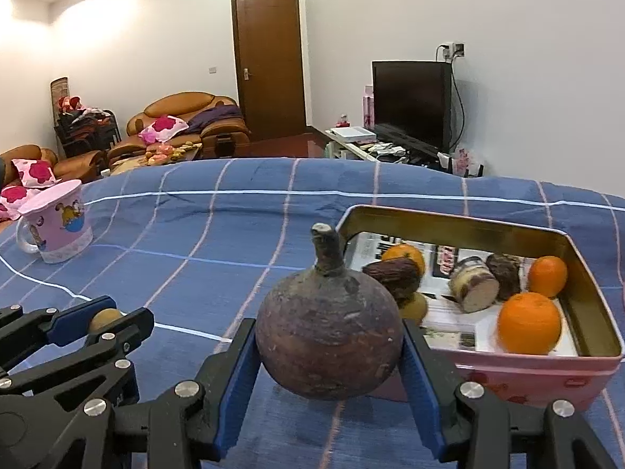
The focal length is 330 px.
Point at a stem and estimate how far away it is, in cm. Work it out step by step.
Location: (327, 239)
Endpoints: (323, 223), (331, 274)
Span in the image = sqrt((331 - 323)^2 + (274 - 223)^2) = 52 px
Physical span: about 1.6 cm
Distance from the camera = focal length * physical span / span in the image = 330 * 1.6 / 52 = 10.2 cm
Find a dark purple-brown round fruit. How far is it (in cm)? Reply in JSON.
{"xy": [327, 325], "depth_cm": 9.1}
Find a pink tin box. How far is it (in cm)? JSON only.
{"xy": [576, 371], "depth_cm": 12.4}
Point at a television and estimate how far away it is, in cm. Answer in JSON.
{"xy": [412, 94], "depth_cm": 159.0}
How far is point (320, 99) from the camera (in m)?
3.755
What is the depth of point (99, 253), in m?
0.327
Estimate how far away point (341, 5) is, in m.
2.543
